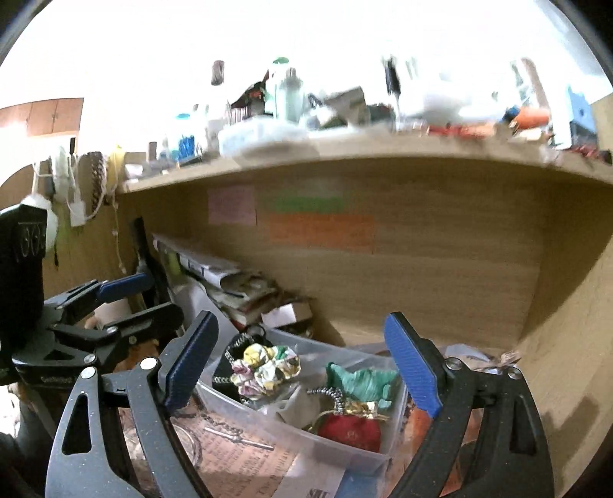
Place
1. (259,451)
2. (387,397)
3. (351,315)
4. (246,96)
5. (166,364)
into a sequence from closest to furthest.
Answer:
(166,364)
(259,451)
(387,397)
(246,96)
(351,315)

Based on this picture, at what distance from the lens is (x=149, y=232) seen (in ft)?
1.51

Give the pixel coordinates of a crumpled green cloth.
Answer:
[362, 381]

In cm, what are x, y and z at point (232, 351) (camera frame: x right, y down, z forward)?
(-9.4, 13.5, 29.6)

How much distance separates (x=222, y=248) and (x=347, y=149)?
44.6 centimetres

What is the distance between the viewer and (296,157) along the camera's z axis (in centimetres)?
17.3

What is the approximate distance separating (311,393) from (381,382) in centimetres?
10.2

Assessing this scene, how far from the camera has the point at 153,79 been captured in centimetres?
47.6

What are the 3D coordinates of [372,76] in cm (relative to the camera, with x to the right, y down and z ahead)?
(10.4, -25.9, 26.2)

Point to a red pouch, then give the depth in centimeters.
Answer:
(351, 431), 20.8 centimeters

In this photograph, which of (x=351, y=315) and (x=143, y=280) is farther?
(x=351, y=315)

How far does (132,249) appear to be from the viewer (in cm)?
41.9

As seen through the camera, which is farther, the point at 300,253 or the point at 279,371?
the point at 300,253

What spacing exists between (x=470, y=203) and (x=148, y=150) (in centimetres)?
53.7

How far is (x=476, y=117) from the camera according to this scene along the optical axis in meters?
0.13

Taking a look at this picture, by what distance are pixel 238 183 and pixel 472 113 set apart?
17.06 inches

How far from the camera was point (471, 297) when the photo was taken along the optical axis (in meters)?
0.31

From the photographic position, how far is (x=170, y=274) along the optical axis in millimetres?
404

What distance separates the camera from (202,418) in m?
0.26
